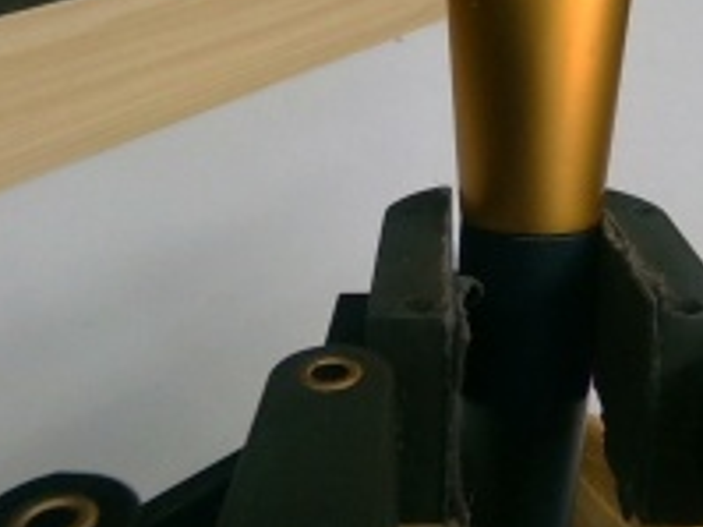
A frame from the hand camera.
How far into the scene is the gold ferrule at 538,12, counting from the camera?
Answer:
7.6 centimeters
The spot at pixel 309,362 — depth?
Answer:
7.4 centimeters
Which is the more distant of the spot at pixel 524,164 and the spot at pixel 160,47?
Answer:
The spot at pixel 160,47
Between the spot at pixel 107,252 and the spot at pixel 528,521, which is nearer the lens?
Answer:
The spot at pixel 528,521
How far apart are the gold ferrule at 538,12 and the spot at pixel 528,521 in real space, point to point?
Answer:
6.2 centimeters
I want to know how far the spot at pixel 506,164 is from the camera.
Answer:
8.4 centimeters
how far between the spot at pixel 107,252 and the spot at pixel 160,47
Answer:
11.7 centimeters
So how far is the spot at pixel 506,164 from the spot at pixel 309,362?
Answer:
3.1 centimeters
